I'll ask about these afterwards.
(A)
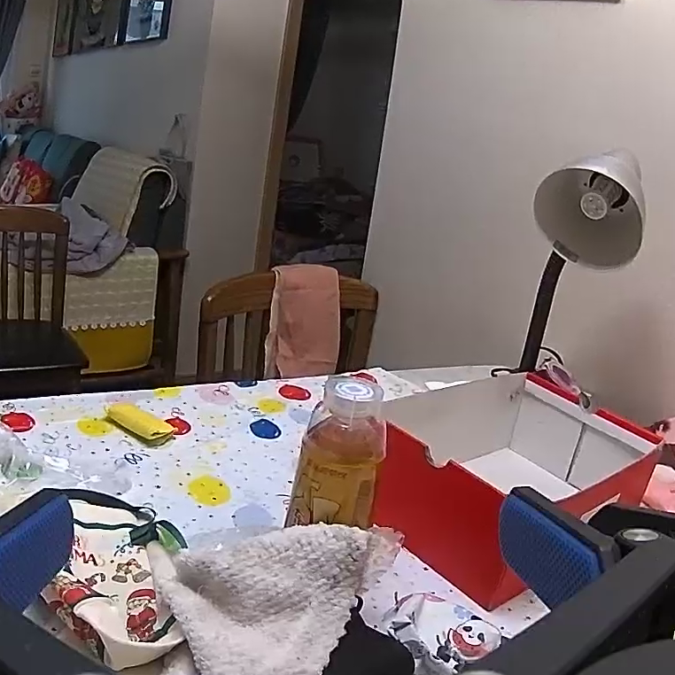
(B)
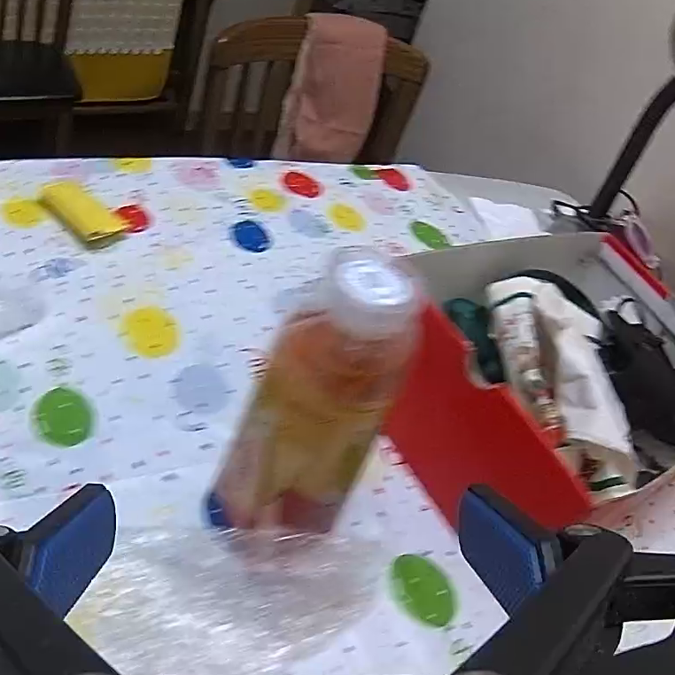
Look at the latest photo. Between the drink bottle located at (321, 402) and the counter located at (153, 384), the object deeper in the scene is the counter.
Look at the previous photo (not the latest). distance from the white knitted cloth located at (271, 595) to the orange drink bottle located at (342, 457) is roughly 11.0 centimetres
